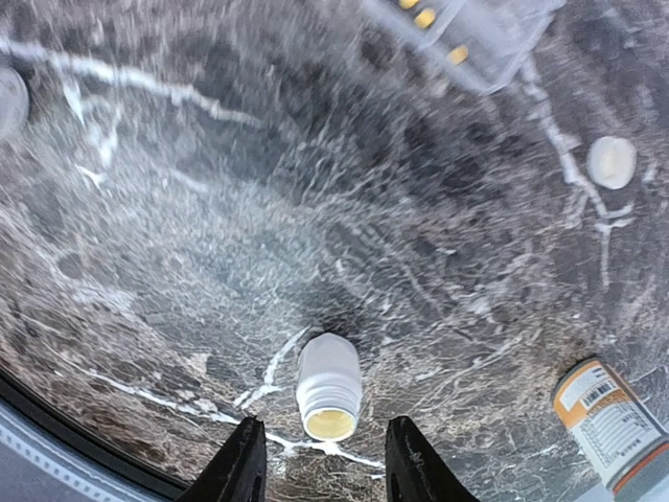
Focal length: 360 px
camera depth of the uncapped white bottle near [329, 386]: 0.14 m.
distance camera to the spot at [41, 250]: 0.15 m.
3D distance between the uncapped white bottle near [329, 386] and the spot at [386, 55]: 0.13 m.
